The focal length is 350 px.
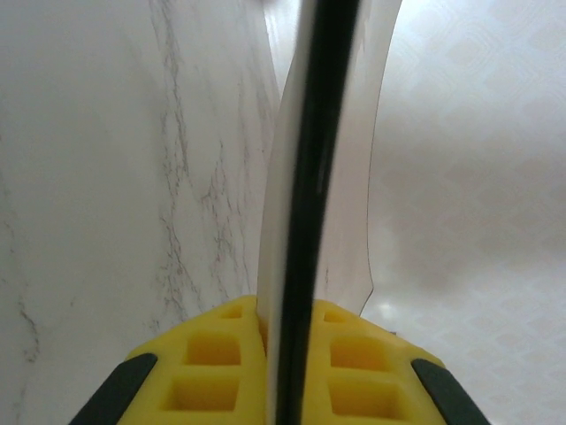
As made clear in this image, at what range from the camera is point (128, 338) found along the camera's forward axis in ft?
0.451

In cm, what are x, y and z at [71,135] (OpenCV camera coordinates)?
(-7.2, -2.6, 11.8)

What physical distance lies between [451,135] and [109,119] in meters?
0.350

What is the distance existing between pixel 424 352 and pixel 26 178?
11.5cm

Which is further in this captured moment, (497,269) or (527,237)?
(497,269)

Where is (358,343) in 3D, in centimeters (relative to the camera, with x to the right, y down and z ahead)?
(1.6, 2.7, 7.0)

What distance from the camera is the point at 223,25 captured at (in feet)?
0.834

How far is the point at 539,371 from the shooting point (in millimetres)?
487

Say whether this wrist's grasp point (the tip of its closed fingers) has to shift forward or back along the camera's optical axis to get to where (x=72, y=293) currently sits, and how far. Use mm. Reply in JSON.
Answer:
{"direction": "forward", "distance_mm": 19}

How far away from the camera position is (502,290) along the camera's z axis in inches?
17.44

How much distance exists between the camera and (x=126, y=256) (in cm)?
14.0

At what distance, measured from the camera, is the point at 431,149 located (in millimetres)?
385

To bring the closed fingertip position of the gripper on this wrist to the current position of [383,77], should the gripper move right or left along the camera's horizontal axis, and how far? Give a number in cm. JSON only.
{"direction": "right", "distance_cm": 10.6}

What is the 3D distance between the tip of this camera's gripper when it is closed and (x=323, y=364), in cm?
3.2

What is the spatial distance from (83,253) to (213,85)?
151 millimetres

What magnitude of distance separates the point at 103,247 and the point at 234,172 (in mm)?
139

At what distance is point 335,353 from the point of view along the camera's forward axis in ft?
0.231

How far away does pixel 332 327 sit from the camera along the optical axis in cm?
7.5

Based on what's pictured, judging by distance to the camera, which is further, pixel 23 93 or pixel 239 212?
pixel 239 212

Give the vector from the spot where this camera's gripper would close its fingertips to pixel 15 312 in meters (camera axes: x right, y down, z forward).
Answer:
(-0.075, -0.001, 0.000)

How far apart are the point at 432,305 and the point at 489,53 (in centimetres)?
32.1

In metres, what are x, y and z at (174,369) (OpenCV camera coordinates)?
(-0.019, 0.028, 0.060)

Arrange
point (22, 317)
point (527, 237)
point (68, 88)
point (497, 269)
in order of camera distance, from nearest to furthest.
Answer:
point (22, 317)
point (68, 88)
point (527, 237)
point (497, 269)

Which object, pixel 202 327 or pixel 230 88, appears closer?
pixel 202 327

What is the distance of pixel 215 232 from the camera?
8.62 inches

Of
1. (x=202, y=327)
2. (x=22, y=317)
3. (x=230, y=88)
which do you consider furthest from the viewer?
(x=230, y=88)

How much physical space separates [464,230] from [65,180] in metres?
0.424
